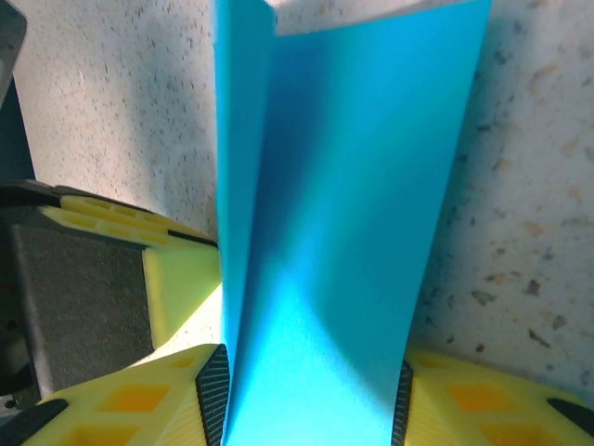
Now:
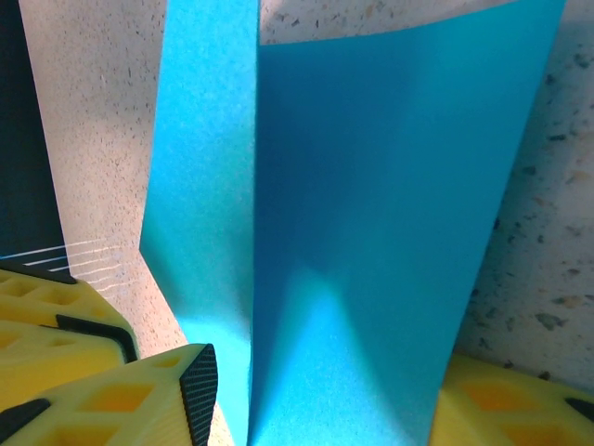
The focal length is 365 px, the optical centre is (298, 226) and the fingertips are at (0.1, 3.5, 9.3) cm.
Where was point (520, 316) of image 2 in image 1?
[458, 294]
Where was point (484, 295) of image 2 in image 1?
[429, 275]
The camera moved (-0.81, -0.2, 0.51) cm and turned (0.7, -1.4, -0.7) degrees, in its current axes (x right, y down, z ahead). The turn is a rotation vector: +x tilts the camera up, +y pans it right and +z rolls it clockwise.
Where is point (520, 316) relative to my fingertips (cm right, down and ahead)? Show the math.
Match in image 1: (458, 294)
Lens distortion: small
Corrected for the turn = (458, 294) rotated by (-0.7, 1.4, 0.7) degrees = (468, 301)
Parallax in x = 468 - 520 = -52 px
Pixels from centre = 468 - 298 = 170 px
Depth = (focal length * move right - pixels from centre * move ahead) / parallax = (365 * (-0.81) - 170 * 0.51) / (-52) = (-295.65 - 86.7) / (-52) = -382.35 / (-52) = 7.4 cm
Right of the camera = (x - centre x) * depth / focal length = (520 - 298) * 7.4 / 365 = 4.5 cm
Down from the camera = (y - centre y) * depth / focal length = (316 - 226) * 7.4 / 365 = 1.8 cm
From the fingertips = (right, down, depth) - fingertips = (4.5, 1.8, 7.4) - (0.1, 3.5, 9.3) = (4.4, -1.7, -1.9) cm
Between the fingers? no
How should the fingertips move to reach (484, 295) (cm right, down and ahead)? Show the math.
Match in image 1: (429, 275)
Lens distortion: small
Corrected for the turn = (429, 275) rotated by (-0.7, 1.4, 0.7) degrees = (439, 282)
Parallax in x = 439 - 484 = -45 px
Pixels from centre = 439 - 298 = 141 px
Depth = (focal length * move right - pixels from centre * move ahead) / parallax = (365 * (-0.81) - 141 * 0.51) / (-45) = (-295.65 - 71.91) / (-45) = -367.56 / (-45) = 8.2 cm
Right of the camera = (x - centre x) * depth / focal length = (484 - 298) * 8.2 / 365 = 4.2 cm
Down from the camera = (y - centre y) * depth / focal length = (295 - 226) * 8.2 / 365 = 1.6 cm
From the fingertips = (right, down, depth) - fingertips = (4.2, 1.6, 8.2) - (0.1, 3.5, 9.3) = (4.1, -1.9, -1.1) cm
Between the fingers? no
